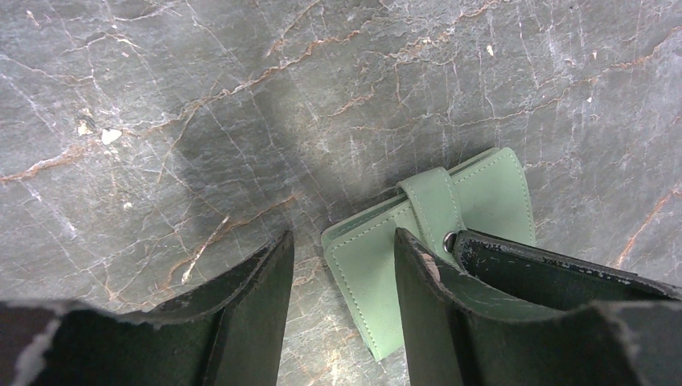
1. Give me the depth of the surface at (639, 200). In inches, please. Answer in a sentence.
It's 9.6 inches away.
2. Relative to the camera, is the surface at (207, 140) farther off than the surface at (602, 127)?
No.
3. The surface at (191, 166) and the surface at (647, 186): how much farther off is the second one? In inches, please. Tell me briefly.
Around 4.4 inches deeper.
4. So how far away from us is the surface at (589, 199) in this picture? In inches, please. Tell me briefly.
8.7 inches, roughly.
